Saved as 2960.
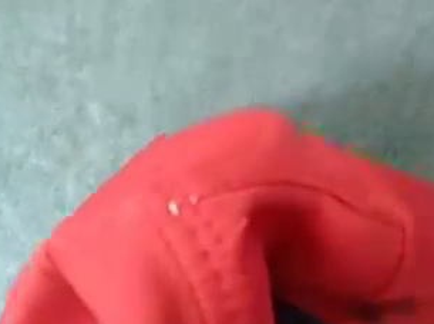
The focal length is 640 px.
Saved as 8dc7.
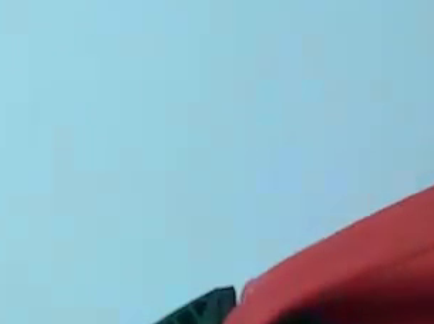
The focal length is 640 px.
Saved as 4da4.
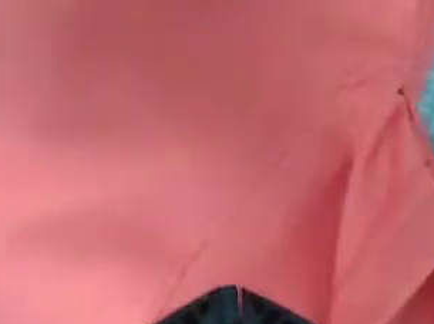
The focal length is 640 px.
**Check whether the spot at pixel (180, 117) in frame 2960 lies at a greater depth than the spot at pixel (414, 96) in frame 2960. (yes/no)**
Yes

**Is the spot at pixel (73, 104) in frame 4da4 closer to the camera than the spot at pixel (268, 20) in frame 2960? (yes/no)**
Yes

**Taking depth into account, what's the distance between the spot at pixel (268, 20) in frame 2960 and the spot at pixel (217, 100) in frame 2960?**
4.0 cm

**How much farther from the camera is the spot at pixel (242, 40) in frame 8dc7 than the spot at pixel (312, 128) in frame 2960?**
30.2 cm

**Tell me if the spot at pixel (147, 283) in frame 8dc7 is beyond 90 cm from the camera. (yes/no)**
No

